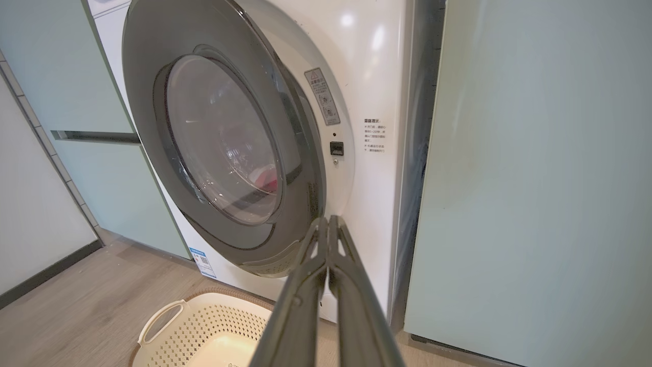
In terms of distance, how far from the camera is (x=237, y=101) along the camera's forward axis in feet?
1.42

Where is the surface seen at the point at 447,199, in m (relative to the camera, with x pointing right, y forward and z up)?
(0.174, 0.358, -0.024)

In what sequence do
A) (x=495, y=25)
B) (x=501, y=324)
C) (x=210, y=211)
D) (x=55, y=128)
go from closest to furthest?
(x=495, y=25), (x=501, y=324), (x=210, y=211), (x=55, y=128)

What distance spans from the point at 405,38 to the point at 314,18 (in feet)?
0.38

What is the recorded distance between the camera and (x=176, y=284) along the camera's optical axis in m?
0.83

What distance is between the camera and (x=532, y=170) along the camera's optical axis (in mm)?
300

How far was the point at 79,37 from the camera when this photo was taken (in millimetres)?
510

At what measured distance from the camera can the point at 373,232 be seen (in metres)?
0.43

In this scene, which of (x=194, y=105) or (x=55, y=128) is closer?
(x=194, y=105)

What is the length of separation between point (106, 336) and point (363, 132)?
897 mm

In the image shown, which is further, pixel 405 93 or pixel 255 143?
pixel 255 143

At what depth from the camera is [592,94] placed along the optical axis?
24.6 cm

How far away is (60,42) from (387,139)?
0.80 meters

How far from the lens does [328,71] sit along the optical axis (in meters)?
0.34

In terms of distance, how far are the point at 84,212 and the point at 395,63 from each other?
133.8 centimetres

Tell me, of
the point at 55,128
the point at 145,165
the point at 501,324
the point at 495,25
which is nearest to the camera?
the point at 495,25

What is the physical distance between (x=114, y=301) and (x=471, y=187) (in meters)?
1.06

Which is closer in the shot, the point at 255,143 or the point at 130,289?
the point at 255,143

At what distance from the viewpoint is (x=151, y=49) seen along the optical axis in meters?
0.41

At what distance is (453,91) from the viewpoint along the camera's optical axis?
293mm

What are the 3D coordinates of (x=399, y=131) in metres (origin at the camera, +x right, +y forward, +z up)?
(0.098, 0.333, 0.069)

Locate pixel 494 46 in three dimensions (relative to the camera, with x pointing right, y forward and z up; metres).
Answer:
(0.181, 0.261, 0.147)

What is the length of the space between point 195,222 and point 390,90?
1.703 feet
